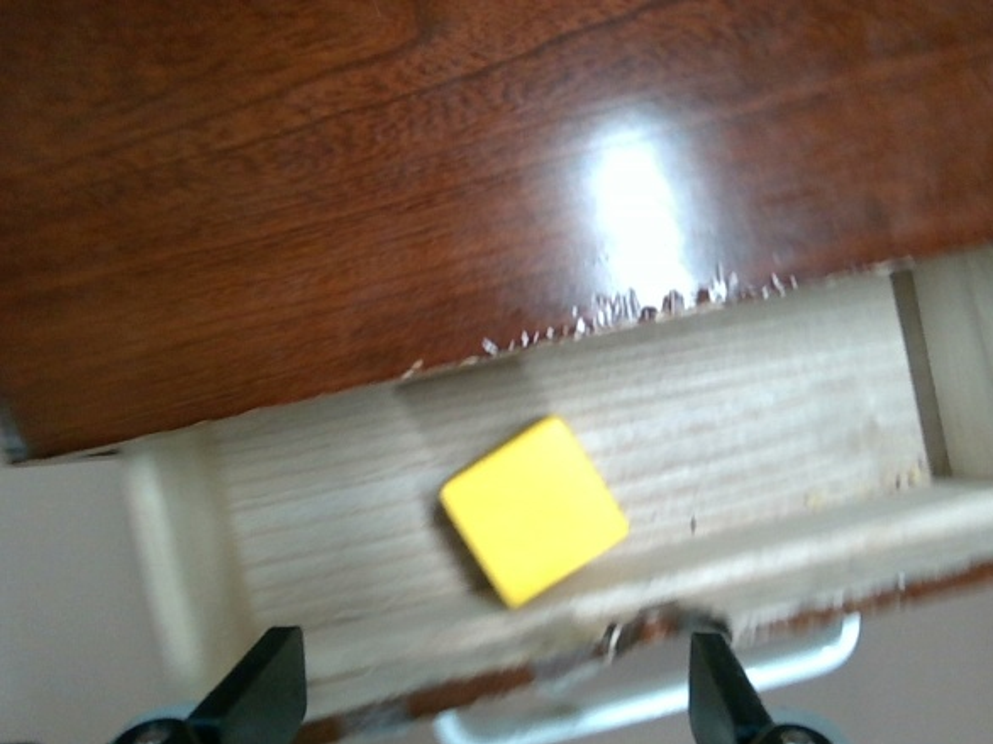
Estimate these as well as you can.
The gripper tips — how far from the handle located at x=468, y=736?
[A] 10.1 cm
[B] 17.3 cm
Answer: [A] 10.1 cm
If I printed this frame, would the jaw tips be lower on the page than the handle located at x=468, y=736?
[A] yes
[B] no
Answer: [B] no
